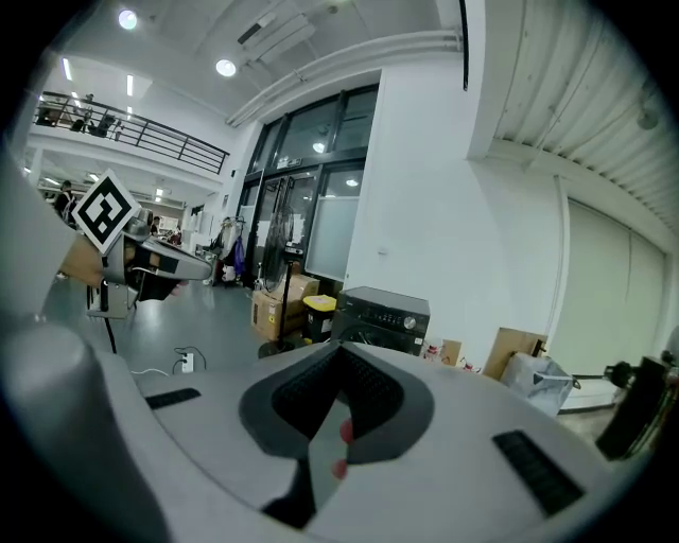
What depth does the camera see point (458, 204) at? [metres] Answer in JSON.
Answer:
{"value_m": 1.32}
How far do you reckon point (401, 163) is from point (410, 256)? [metres] Answer in JSON.
Answer:
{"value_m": 1.07}
In three-dimensional space, how far apart are point (425, 161) and point (236, 288)? [metres] Answer in JSON.
Answer:
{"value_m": 4.08}
Range to point (218, 227)? [metres] Answer in JSON.
Answer:
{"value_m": 3.89}
How far does point (236, 288) lie from the point of view of this shot? [metres] Answer in JSON.
Answer:
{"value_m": 3.19}
Find the distance between point (410, 256) and the camera. [metres] Answer in JSON.
Answer:
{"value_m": 1.56}
what depth is point (425, 161) at
[metres] Answer in JSON.
Answer:
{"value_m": 1.46}
Please report the distance between the lens and point (401, 163). [metres] Answer in JSON.
Answer:
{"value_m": 1.59}
